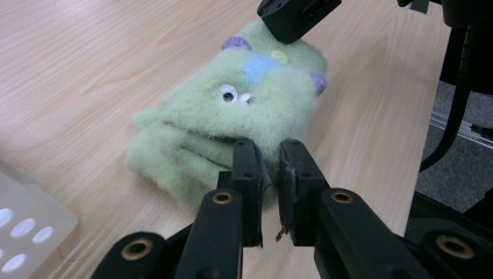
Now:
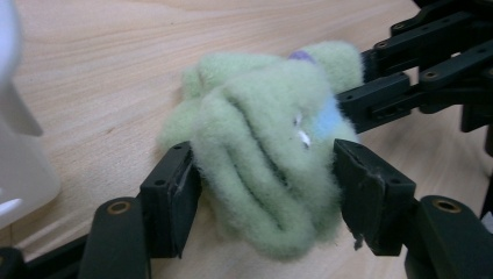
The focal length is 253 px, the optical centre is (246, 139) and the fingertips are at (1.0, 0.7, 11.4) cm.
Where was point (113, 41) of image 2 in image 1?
[86, 122]
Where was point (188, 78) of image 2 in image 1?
[138, 120]
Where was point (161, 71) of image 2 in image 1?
[121, 126]
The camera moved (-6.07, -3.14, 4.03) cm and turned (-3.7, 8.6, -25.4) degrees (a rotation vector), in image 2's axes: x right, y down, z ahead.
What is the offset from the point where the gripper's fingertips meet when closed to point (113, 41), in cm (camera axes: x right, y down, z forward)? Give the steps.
In image 1: (86, 122)
Lens distortion: small
With the camera's turn undone = (86, 122) rotated by (3.7, -8.6, 25.4) degrees = (56, 18)
Shift in x = 56 - 113 = -57 px
Pixels from centre = 56 - 246 = -190 px
Depth = (focal length * move right - pixels from centre * move ahead) / shift = (253 * (-6.07) - (-190) * 4.03) / (-57) = (-1535.71 - (-765.7)) / (-57) = -770.01 / (-57) = 13.5 cm
Right of the camera = (x - centre x) * depth / focal length = (113 - 246) * 13.5 / 253 = -7.1 cm
Down from the camera = (y - centre y) * depth / focal length = (41 - 139) * 13.5 / 253 = -5.2 cm
From the fingertips = (right, down, depth) - fingertips = (-7.1, -5.2, 13.5) - (1.0, 0.7, 11.4) = (-8.1, -5.9, 2.1) cm
Between the fingers? no
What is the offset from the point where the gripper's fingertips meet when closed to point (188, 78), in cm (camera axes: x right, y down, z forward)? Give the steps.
In image 1: (138, 120)
Lens distortion: small
With the camera's turn undone = (138, 120) rotated by (3.7, -8.6, 25.4) degrees = (114, 44)
Shift in x = 114 - 188 = -74 px
Pixels from centre = 114 - 246 = -132 px
Depth = (focal length * move right - pixels from centre * move ahead) / shift = (253 * (-6.07) - (-132) * 4.03) / (-74) = (-1535.71 - (-531.96)) / (-74) = -1003.75 / (-74) = 13.6 cm
Right of the camera = (x - centre x) * depth / focal length = (188 - 246) * 13.6 / 253 = -3.1 cm
Down from the camera = (y - centre y) * depth / focal length = (78 - 139) * 13.6 / 253 = -3.3 cm
From the fingertips = (right, down, depth) - fingertips = (-3.1, -3.3, 13.6) - (1.0, 0.7, 11.4) = (-4.1, -4.0, 2.2) cm
Between the fingers? no
